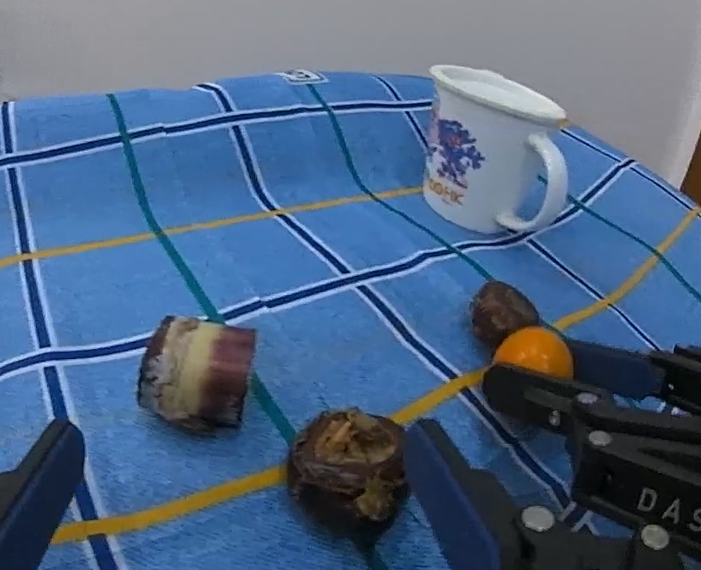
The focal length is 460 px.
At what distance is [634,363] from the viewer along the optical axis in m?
0.16

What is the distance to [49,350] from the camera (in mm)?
160

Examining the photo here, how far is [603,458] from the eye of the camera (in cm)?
9.6

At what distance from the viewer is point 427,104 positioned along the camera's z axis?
0.39m

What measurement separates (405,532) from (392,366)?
0.247ft

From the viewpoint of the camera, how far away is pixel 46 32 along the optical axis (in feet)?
3.41

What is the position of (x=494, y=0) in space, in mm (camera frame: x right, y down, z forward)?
(408, -710, 971)

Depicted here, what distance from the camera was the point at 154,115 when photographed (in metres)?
0.27

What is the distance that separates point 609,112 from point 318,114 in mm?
1159

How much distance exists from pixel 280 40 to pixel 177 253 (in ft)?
3.48

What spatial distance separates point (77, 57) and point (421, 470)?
1490 mm

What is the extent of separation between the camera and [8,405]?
13.5cm

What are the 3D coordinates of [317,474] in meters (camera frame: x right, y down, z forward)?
(-0.008, 0.056, 0.129)

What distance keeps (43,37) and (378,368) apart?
1.51 m

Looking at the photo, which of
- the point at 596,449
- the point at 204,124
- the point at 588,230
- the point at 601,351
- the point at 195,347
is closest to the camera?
the point at 596,449

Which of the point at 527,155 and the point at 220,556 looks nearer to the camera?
the point at 220,556

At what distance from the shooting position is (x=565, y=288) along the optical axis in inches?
10.88

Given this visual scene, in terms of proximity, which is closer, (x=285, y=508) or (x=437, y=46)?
(x=285, y=508)

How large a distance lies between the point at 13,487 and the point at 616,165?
0.45 m

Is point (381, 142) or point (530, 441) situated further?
point (381, 142)

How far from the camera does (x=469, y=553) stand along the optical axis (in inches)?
2.94

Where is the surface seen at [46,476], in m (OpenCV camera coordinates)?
(-0.060, 0.039, 0.072)

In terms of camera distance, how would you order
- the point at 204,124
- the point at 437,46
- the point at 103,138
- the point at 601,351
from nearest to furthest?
the point at 601,351
the point at 103,138
the point at 204,124
the point at 437,46
